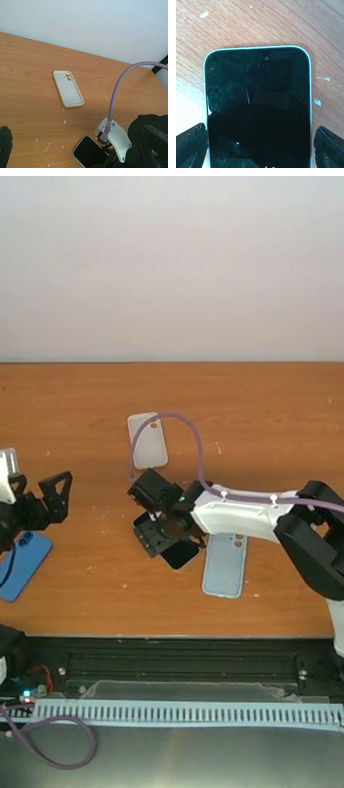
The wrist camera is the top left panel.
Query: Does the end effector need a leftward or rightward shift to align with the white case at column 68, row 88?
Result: Left
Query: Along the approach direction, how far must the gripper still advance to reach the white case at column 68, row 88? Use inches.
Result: Roughly 14.2 inches
